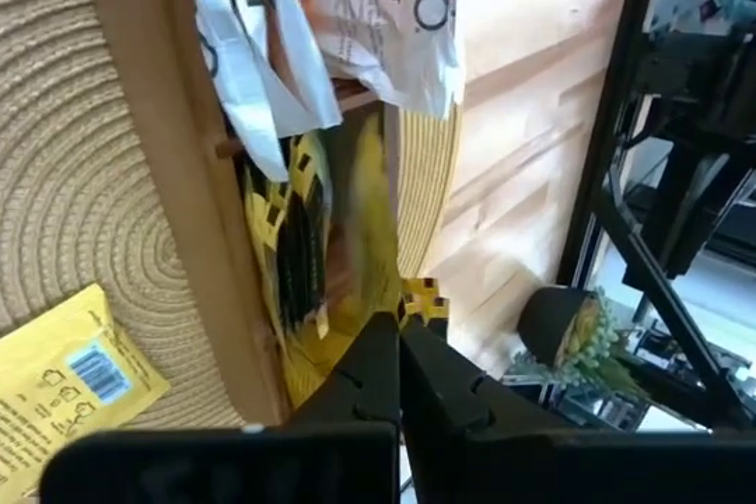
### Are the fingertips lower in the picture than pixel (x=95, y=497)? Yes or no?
no

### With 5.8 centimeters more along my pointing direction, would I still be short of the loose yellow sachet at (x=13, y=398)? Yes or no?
no

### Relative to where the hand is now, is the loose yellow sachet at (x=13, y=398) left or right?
left

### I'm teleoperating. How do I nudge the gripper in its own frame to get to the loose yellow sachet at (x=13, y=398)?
12.9 centimeters left / 4.3 centimeters down / 3.1 centimeters forward

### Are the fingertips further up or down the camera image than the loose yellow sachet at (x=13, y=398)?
up

